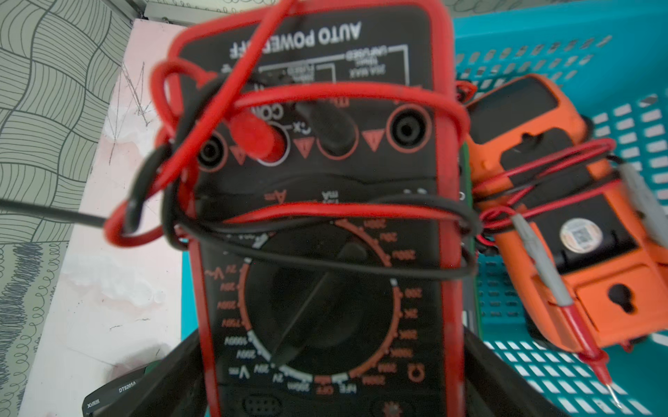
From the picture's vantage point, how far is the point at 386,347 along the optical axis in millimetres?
68

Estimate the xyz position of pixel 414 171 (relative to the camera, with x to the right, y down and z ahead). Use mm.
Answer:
(23, -8, 62)

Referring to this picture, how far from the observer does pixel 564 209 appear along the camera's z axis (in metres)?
0.148

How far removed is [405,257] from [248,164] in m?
0.050

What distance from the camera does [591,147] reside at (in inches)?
5.65

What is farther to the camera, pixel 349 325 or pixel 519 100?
pixel 519 100

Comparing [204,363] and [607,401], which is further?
[607,401]

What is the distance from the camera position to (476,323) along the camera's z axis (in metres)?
0.167

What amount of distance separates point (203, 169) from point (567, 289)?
0.211 m

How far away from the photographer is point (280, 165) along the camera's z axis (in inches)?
2.59

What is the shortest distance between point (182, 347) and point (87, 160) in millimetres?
425

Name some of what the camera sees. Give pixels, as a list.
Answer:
- red-cased multimeter [326, 275]

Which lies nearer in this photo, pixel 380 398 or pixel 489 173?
pixel 380 398

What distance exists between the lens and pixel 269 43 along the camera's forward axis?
0.206 feet

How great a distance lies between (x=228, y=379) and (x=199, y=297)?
26 mm

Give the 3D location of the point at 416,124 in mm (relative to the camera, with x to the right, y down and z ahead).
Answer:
(23, -19, 61)

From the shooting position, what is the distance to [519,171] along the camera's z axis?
0.492 ft

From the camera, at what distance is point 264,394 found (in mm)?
73
